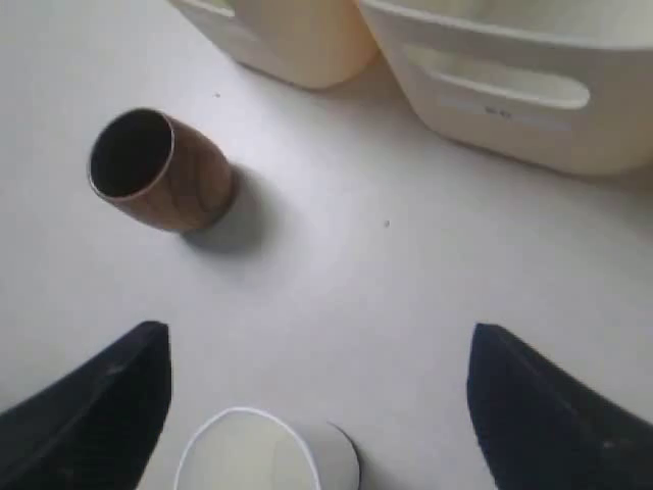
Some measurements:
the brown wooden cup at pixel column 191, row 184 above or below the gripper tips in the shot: above
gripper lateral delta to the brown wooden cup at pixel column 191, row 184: 0.08 metres to the left
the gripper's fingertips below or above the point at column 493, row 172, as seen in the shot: below
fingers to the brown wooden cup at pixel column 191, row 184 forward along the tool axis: 0.21 metres
